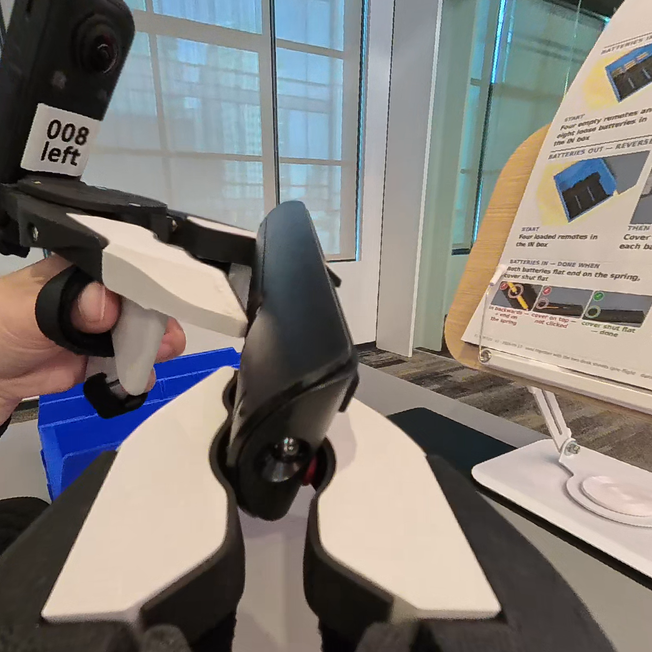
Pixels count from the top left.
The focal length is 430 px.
Give me the direct distance from the point at (548, 34) to the point at (401, 223).
[a] 12.7 ft
[b] 7.8 ft
[c] 20.7 ft
Answer:
[b]
Is it the point at (401, 223) or the point at (548, 34) that's farther from the camera?
[a] the point at (401, 223)
[b] the point at (548, 34)
Answer:
[b]
How much distance separates the camera from the point at (269, 21)?
[a] 22.5 ft
[b] 10.1 ft
[c] 15.1 ft
[d] 6.8 ft
Answer:
[b]
Is the separation between the point at (103, 609) and the camera under 0.07 ft?
[a] No
[b] Yes
Answer:
[a]
The point at (336, 386) closer than the point at (215, 85)?
[a] Yes
[b] No
Answer:
[a]
is the point at (469, 397) closer than 6.2 ft to the camera
[a] No
[b] Yes
Answer:
[a]
